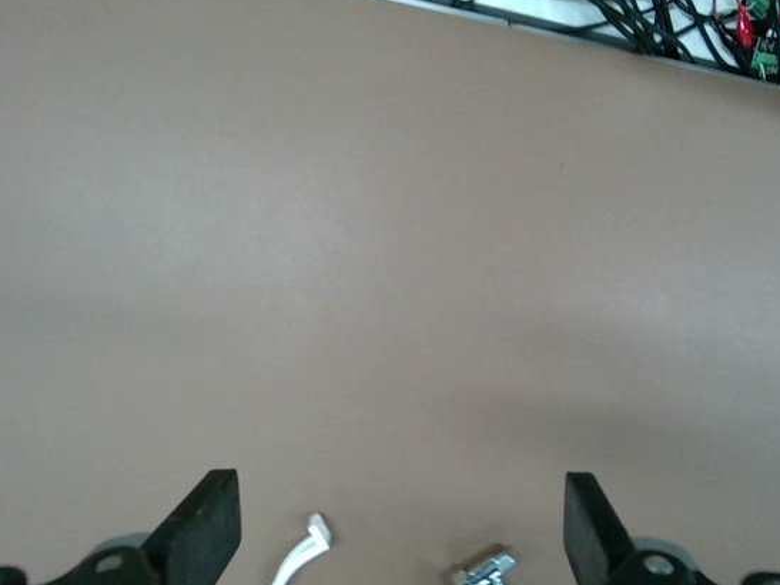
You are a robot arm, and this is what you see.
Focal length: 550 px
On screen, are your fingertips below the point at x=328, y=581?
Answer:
no
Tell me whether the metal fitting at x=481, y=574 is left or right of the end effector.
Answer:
right
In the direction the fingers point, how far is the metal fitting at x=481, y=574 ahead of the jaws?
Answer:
approximately 32.7 cm
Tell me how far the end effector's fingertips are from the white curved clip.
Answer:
approximately 39.6 cm
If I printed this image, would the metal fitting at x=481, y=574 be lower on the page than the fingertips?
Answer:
yes
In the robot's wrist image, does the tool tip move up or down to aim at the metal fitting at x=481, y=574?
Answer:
down
